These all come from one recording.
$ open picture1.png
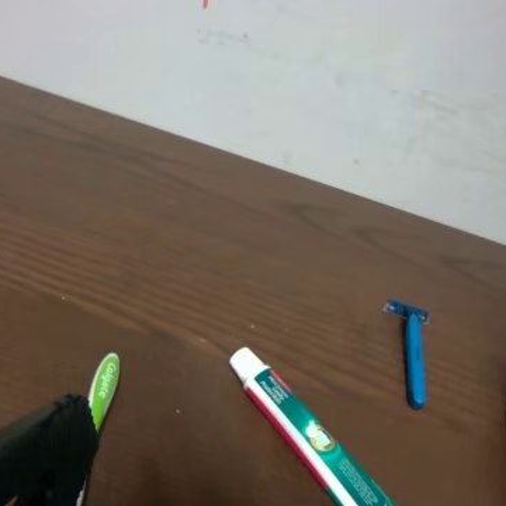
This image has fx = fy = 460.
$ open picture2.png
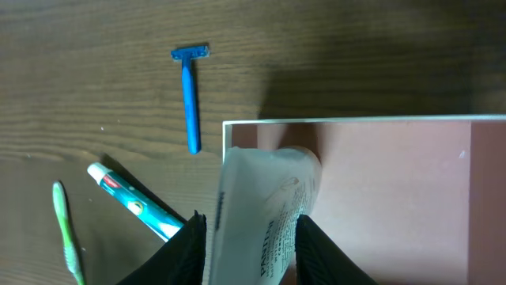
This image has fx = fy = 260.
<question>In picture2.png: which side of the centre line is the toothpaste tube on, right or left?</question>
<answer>left</answer>
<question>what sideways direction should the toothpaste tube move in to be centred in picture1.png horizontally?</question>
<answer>left</answer>
